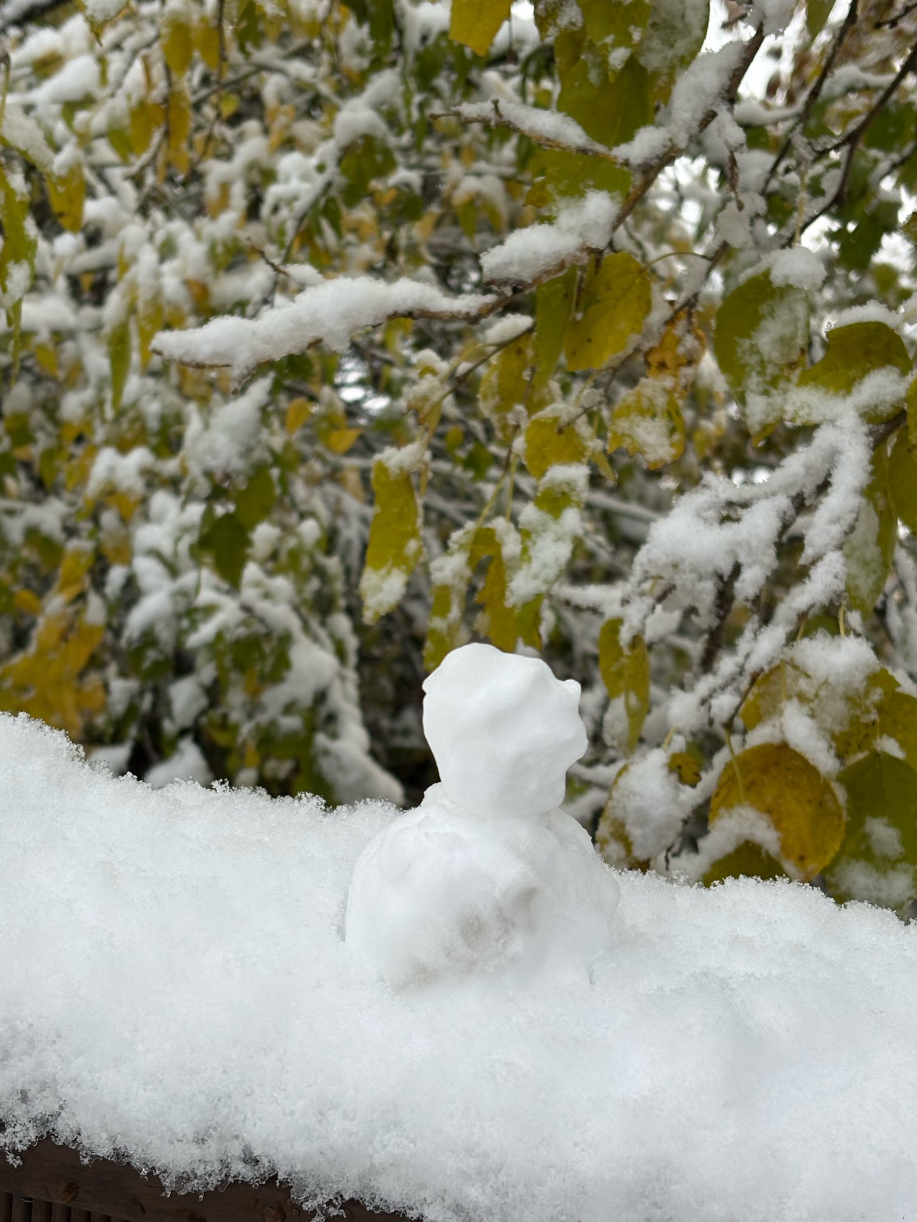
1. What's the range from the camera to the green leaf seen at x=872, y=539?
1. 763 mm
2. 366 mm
1
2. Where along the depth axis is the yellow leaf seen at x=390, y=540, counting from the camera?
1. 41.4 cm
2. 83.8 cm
2
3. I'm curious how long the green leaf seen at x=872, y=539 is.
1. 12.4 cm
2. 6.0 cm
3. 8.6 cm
3
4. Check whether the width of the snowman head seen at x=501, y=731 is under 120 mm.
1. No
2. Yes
2
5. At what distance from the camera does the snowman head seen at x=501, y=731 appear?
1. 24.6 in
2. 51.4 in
1
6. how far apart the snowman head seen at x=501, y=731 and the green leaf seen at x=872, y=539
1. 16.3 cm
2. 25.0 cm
2
